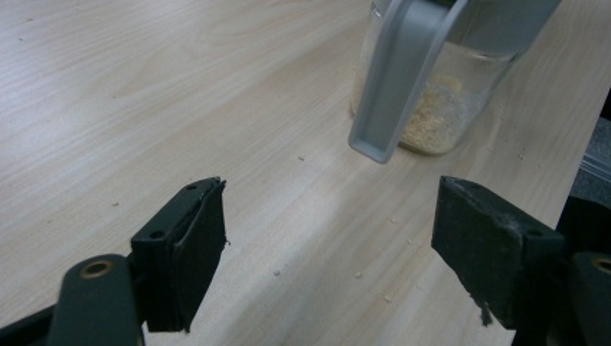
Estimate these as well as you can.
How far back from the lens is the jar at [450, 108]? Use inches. 6.1 inches
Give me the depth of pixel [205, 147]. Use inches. 7.0 inches
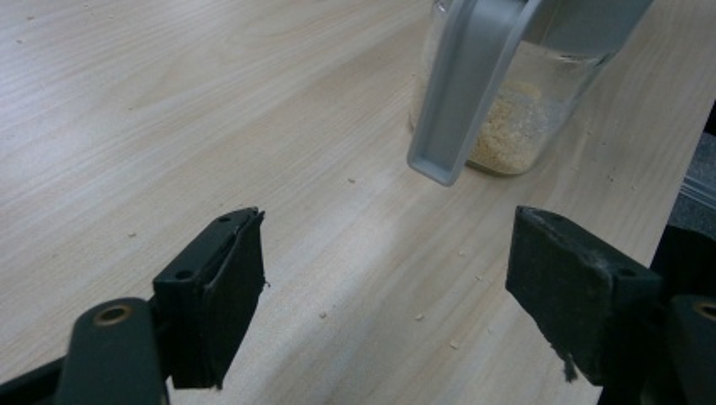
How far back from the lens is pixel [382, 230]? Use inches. 6.3 inches
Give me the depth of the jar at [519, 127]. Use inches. 6.2 inches
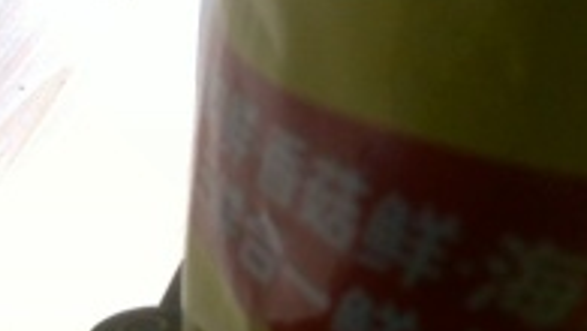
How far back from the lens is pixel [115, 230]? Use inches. 13.9 inches
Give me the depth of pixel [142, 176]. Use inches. 13.5 inches
